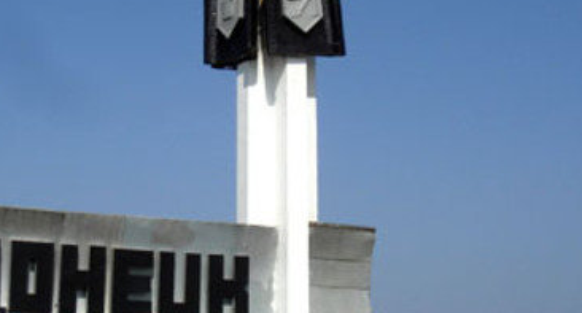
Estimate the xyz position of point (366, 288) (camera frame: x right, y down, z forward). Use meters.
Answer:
(1.27, 2.22, 22.07)

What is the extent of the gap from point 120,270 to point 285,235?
2774 mm

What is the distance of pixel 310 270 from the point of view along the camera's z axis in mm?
21538

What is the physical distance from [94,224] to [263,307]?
3.09 meters

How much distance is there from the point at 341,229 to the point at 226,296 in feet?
7.73

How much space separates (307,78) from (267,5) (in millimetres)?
1473

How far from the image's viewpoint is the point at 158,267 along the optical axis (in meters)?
20.5

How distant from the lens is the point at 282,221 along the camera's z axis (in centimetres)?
2128

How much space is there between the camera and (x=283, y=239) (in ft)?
69.6

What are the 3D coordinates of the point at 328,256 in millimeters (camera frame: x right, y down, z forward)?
(620, 1663, 21733)

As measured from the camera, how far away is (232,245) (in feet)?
68.8

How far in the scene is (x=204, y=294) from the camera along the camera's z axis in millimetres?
20718

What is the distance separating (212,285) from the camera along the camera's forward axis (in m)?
20.8

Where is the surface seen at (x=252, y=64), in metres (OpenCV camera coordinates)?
(-0.65, -1.53, 21.71)

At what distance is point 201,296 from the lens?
67.9 feet

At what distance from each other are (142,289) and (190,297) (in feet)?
2.59

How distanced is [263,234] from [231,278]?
907mm

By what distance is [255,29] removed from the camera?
21.7m
